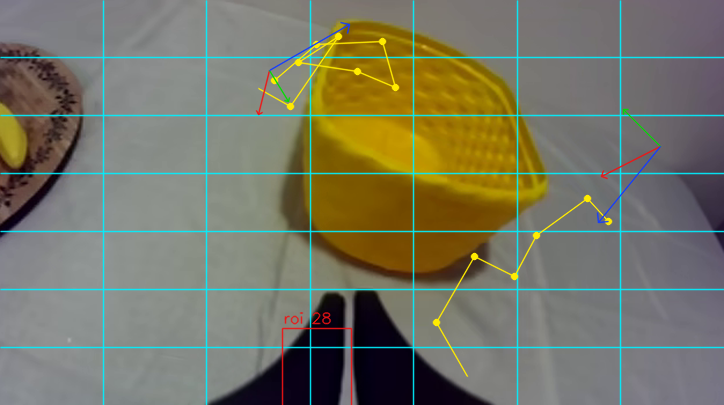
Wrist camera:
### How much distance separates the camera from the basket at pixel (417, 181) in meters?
0.263 m

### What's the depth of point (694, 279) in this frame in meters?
0.480 m

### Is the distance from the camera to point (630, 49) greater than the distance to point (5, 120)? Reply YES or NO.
YES

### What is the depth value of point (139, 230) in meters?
0.302 m

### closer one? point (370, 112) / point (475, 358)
point (475, 358)

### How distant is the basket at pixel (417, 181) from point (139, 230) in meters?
0.202 m

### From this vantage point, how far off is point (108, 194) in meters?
0.313 m

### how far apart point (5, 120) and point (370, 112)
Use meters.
0.345 m

